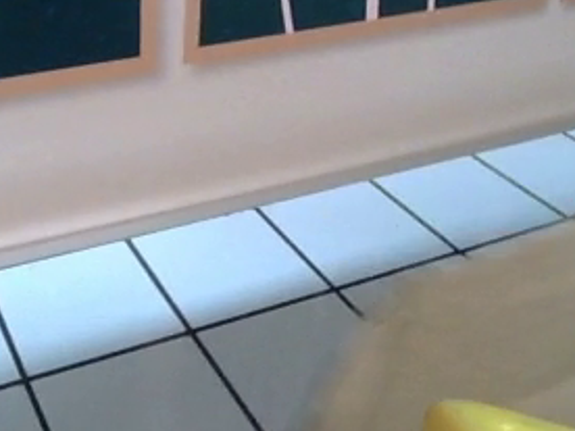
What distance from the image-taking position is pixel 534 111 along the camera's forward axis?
2.553 feet

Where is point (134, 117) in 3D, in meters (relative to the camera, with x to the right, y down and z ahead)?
(-0.105, -0.067, 0.554)

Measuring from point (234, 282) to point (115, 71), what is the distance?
0.156m

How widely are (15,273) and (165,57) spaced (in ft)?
0.570

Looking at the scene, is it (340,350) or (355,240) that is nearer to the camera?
(340,350)

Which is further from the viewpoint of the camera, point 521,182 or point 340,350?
point 521,182

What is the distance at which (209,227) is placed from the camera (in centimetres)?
57.3

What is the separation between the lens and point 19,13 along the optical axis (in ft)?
1.548

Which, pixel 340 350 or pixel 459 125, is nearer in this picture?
pixel 340 350

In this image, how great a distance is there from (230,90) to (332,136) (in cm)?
11.0

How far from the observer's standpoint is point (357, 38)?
24.59 inches

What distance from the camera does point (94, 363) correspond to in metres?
0.455

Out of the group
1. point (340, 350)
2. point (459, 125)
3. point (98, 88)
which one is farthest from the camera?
point (459, 125)

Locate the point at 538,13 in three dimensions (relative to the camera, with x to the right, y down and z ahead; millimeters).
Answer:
(205, -169, 717)

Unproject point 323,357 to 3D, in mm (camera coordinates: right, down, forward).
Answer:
(19, 79, 485)

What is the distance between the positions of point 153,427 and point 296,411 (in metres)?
0.076

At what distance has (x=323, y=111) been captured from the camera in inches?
25.39

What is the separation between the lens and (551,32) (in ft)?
2.419

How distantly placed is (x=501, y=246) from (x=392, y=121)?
0.146 m

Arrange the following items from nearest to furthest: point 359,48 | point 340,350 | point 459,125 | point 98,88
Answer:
point 340,350 → point 98,88 → point 359,48 → point 459,125

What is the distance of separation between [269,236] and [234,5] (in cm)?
15.9

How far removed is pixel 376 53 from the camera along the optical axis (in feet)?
2.107

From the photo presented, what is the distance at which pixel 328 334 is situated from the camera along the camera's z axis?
19.68 inches
